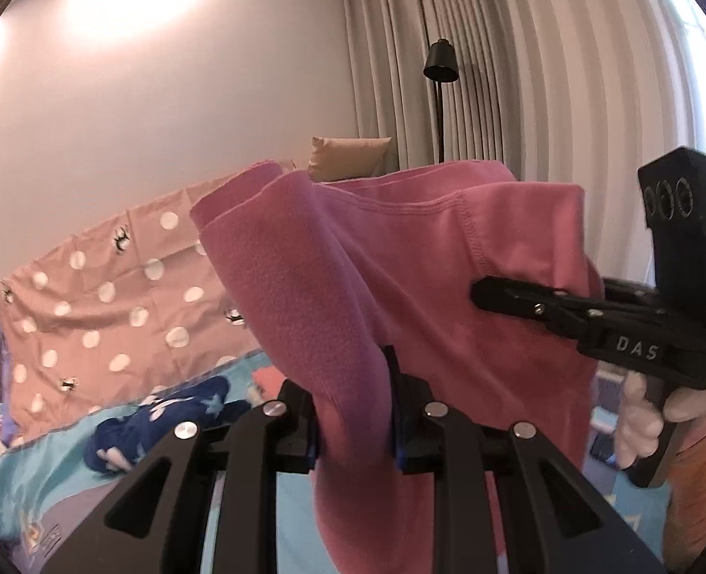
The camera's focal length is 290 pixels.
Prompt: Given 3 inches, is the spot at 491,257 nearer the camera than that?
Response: no

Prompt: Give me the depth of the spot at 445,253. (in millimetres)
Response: 153 millimetres

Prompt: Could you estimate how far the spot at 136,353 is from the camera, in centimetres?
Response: 63.9 centimetres

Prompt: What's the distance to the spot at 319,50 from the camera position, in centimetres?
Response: 115.6 centimetres

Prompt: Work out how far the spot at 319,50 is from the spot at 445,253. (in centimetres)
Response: 158.6 centimetres

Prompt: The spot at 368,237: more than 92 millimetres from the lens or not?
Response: yes

